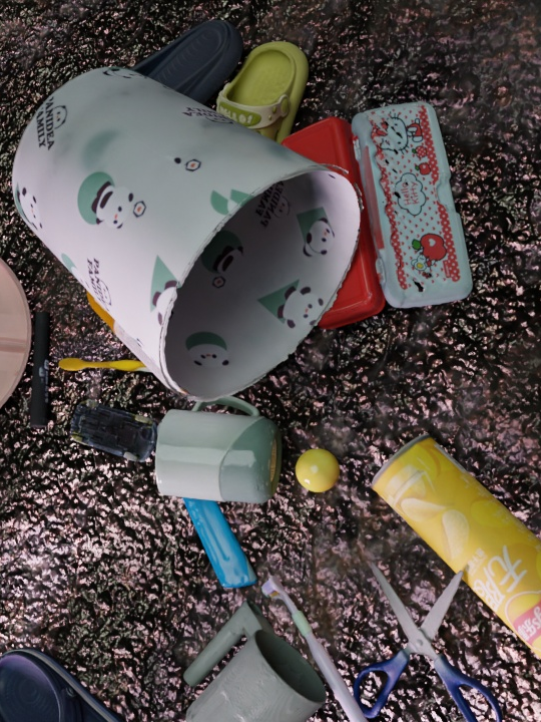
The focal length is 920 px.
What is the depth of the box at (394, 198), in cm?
86.7
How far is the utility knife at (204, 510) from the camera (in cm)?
91.5
